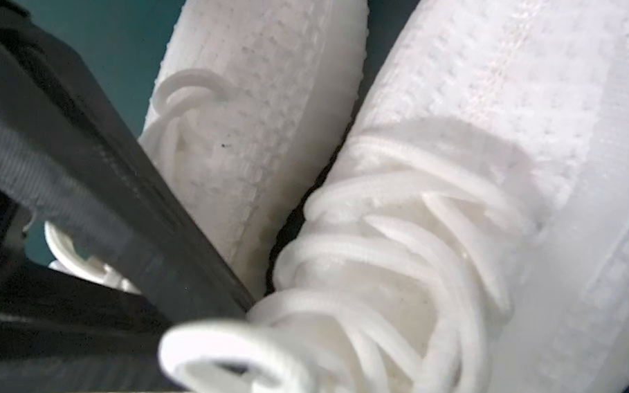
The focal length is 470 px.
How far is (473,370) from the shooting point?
0.10 metres

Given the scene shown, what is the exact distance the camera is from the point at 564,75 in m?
0.12

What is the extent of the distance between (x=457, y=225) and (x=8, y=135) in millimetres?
89

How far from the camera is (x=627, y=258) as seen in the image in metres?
0.11

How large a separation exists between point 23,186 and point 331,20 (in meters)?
0.12

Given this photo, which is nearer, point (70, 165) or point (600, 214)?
point (70, 165)

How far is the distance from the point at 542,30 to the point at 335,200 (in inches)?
2.56

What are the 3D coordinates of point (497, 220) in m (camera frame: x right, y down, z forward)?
(0.041, 0.005, 0.108)

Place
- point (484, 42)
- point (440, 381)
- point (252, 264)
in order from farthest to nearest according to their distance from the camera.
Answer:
1. point (252, 264)
2. point (484, 42)
3. point (440, 381)

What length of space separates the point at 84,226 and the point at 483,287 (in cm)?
8.3

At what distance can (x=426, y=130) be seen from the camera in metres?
0.12

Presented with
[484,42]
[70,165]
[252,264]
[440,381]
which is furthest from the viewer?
[252,264]

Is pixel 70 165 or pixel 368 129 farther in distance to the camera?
pixel 368 129

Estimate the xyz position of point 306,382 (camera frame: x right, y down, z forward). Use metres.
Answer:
(-0.002, 0.033, 0.088)

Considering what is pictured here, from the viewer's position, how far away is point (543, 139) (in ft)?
0.37

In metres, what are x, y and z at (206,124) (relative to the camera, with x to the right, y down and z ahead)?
(-0.036, -0.022, 0.153)

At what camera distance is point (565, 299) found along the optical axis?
4.35 inches

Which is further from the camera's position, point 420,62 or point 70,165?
point 420,62

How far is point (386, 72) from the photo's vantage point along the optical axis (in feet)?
0.45

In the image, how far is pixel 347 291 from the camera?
0.10 metres

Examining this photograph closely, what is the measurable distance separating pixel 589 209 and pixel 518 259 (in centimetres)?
1.9

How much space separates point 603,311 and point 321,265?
6.5 centimetres

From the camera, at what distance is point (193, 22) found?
7.10 inches
